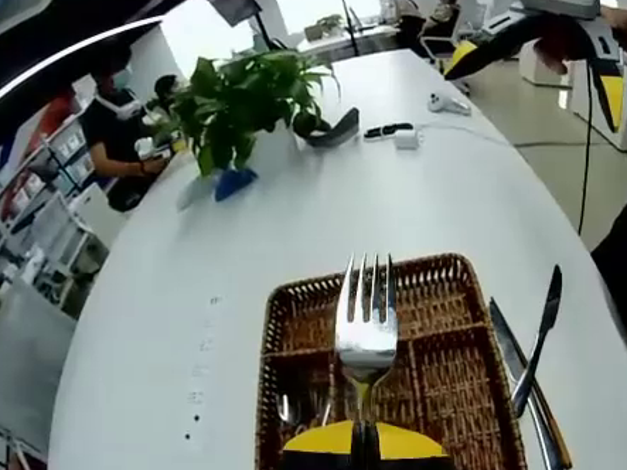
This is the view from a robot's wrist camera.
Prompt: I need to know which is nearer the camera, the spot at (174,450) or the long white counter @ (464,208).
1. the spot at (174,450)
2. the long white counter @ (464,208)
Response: 1

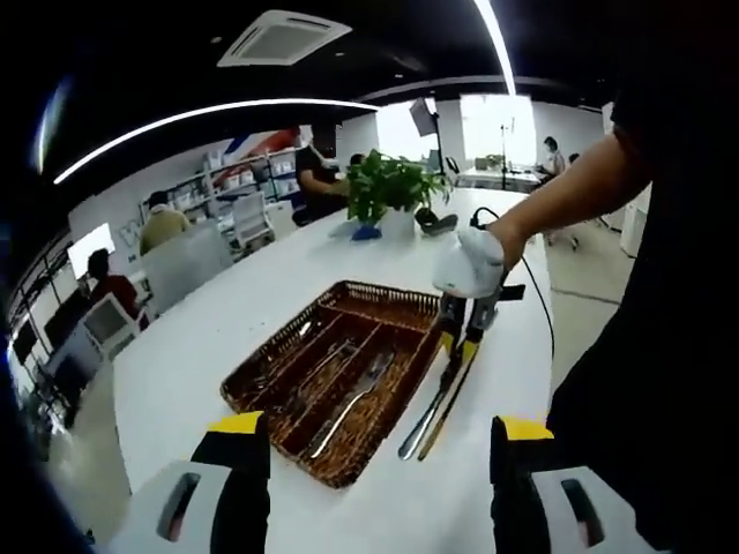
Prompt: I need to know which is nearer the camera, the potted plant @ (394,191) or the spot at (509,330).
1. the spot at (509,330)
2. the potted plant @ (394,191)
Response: 1

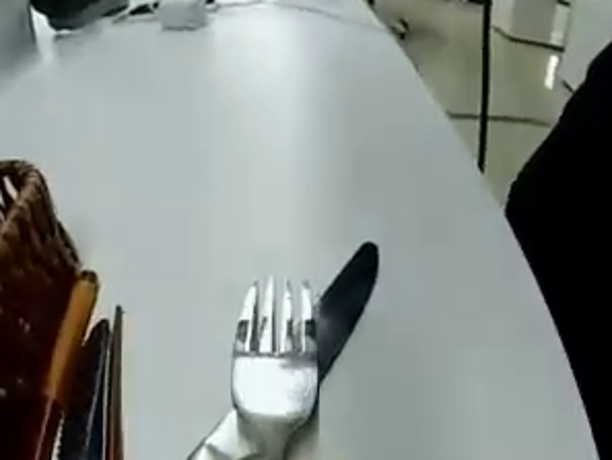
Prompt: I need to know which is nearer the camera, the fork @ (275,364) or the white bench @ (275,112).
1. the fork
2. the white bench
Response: 1

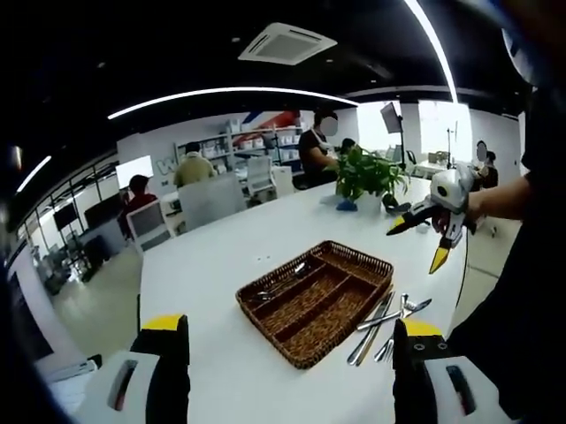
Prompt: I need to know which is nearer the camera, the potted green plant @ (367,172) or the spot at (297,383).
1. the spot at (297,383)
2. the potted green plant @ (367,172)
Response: 1

